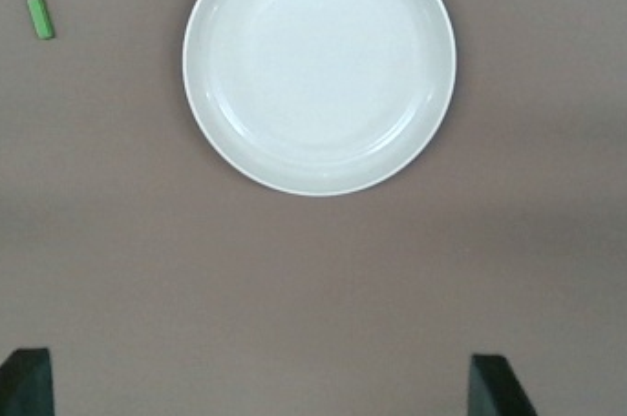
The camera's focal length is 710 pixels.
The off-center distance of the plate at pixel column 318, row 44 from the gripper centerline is 18 mm to the right.
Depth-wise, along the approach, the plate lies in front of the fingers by 379 mm.
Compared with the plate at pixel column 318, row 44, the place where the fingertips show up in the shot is lower.
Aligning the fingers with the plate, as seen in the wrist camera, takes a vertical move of 67 mm up.
